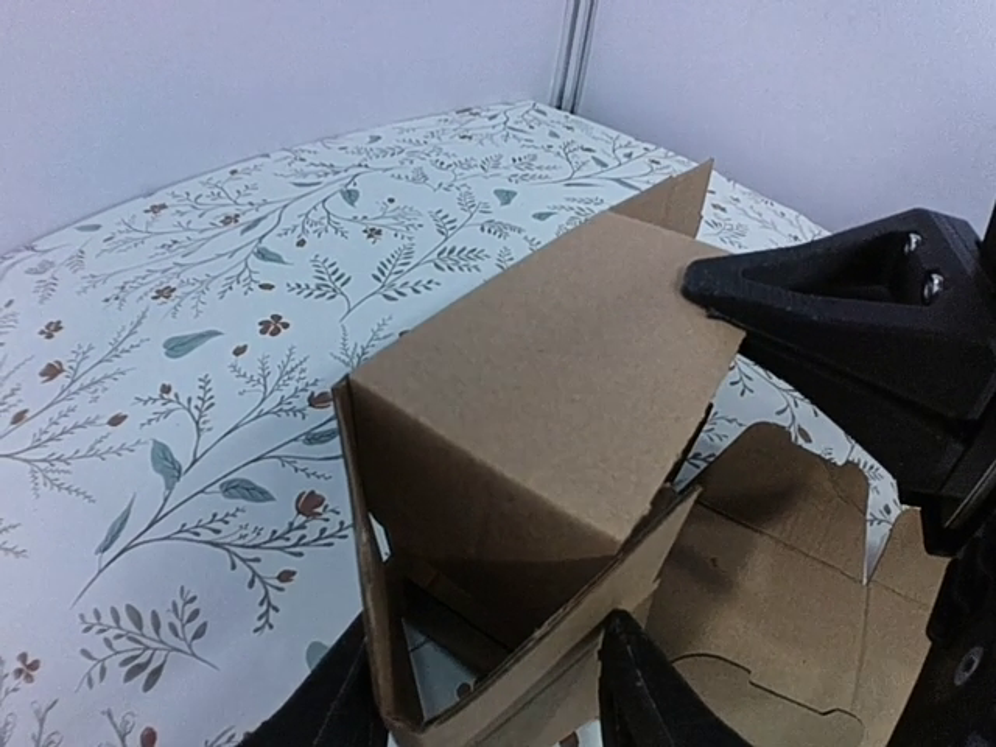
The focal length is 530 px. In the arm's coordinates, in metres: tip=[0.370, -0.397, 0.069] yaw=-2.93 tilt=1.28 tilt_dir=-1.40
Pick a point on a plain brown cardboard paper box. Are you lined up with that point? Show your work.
Plain brown cardboard paper box: at (517, 434)
Where the gripper would land if lowered straight down: (467, 707)
Error right in the image ≈ 0.000 m
Error up in the image ≈ 0.024 m
Image right, in the arm's axes = (cos(yaw), sin(yaw)) = (cos(-2.93), sin(-2.93)) = (-0.978, -0.210)
Image up, in the arm's axes = (-sin(yaw), cos(yaw)) = (0.210, -0.978)
Move = error right × image right + error up × image up = 0.000 × (-0.978, -0.210) + 0.024 × (0.210, -0.978) = (0.005, -0.023) m
Target = tip + move = (0.370, -0.397) + (0.005, -0.023) = (0.375, -0.420) m
Length of the move = √(0.005² + (-0.023)²) = 0.024 m
Lined up (within 0.02 m)? 0.024 ≥ 0.02, so no
